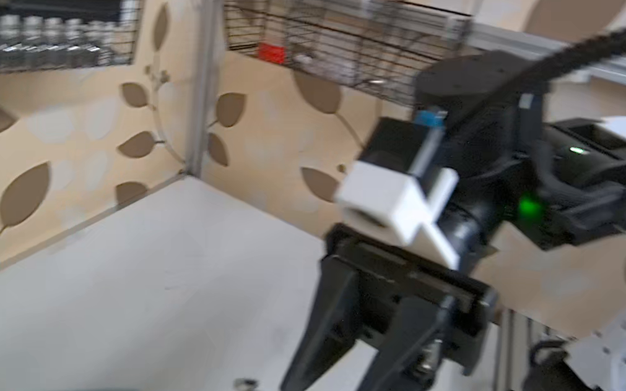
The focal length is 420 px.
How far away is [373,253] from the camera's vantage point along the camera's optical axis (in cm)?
25.6

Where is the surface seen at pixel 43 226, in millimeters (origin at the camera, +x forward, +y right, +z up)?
(653, -473, -49)

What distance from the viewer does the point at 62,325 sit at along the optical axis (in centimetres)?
51.7

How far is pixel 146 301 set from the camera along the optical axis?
59.9 centimetres

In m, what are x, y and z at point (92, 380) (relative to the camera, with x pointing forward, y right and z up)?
(0.464, -0.275, -0.215)

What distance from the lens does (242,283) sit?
69.2 centimetres

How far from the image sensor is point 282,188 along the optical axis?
0.96 m

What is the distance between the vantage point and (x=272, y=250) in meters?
0.79

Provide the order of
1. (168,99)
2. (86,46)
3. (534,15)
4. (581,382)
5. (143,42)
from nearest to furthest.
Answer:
(86,46)
(581,382)
(534,15)
(143,42)
(168,99)

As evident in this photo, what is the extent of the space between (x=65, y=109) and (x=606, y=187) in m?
0.69

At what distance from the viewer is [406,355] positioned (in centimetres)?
21.5

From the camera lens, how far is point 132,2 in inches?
18.91

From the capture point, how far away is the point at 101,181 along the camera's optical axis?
2.468 feet

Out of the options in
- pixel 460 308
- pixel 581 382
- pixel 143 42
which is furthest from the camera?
pixel 143 42

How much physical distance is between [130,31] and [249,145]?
47.5cm

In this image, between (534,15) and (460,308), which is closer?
(460,308)

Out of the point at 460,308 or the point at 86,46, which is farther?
the point at 86,46

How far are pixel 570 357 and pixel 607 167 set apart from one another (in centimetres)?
28.8

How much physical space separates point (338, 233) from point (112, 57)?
39.0 centimetres

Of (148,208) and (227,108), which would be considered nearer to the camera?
(148,208)

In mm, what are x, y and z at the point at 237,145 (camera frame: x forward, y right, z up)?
(972, -185, 110)

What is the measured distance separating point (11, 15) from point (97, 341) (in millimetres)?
378

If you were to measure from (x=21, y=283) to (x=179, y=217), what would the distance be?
315 mm
